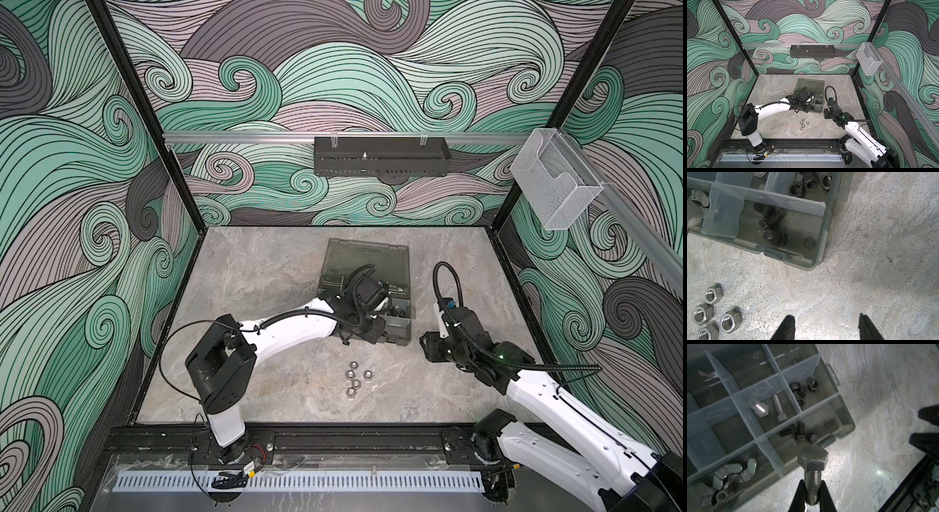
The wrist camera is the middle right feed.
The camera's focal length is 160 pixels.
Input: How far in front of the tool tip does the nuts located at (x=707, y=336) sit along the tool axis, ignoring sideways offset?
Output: ~7.8 centimetres
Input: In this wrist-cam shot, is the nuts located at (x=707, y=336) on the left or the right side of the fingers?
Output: left
